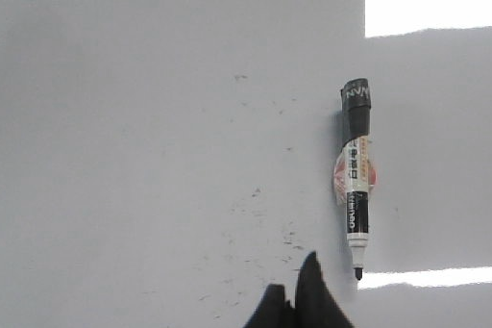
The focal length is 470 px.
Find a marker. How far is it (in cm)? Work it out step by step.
Location: (354, 93)
Endpoints: (355, 79), (359, 279)
Apparent size = sqrt((359 - 355)^2 + (279 - 79)^2) = 200 px
Real size ≈ 13.5 cm
Distance from the camera = focal length * real size / apparent size = 470 * 13.5 / 200 = 31.7 cm
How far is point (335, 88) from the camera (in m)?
0.354
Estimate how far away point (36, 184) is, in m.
0.351
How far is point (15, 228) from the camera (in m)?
0.344
